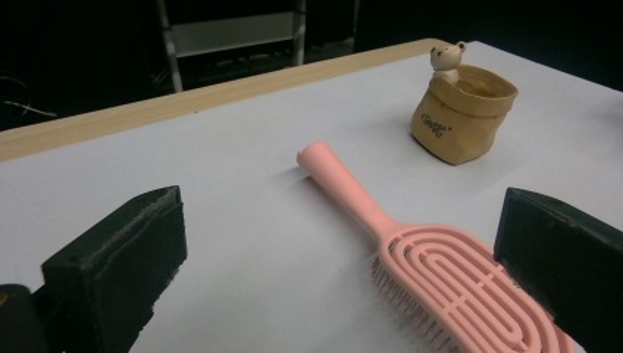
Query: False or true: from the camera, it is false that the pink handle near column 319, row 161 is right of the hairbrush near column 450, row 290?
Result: true
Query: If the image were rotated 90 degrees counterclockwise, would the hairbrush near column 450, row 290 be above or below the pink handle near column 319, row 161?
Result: above
